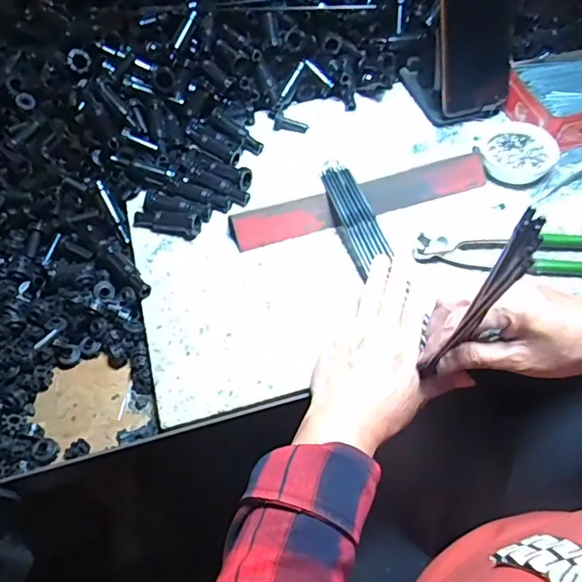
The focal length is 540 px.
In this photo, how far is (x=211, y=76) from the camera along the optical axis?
61.7 centimetres

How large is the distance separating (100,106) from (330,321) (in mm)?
329

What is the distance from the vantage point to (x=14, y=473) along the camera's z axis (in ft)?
1.377

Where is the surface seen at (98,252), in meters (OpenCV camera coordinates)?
(-0.188, -0.038, 0.522)

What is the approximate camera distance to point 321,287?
0.498 metres

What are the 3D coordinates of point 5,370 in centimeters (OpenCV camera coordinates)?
(-24.4, 6.8, 45.8)

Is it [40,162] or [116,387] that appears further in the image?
[40,162]

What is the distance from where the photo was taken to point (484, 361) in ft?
1.258

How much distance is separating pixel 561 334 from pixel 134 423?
33.6cm

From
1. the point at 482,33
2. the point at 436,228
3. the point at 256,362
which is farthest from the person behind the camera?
the point at 482,33

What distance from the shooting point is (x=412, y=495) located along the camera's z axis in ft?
3.483

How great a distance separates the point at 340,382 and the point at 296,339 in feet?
0.227

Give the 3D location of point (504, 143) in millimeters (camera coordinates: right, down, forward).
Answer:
(231, -159, 578)

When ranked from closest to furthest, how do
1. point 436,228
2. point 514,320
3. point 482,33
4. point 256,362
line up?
point 514,320
point 256,362
point 436,228
point 482,33

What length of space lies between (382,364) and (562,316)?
0.131 meters

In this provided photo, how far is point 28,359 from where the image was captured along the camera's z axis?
0.462 metres

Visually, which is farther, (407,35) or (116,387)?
(407,35)

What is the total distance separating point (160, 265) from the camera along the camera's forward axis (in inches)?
20.30

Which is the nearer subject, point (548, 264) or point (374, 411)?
point (374, 411)

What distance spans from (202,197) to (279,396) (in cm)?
22.9

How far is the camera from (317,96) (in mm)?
659

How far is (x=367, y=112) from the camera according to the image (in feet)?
2.125

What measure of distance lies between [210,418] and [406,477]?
763 millimetres
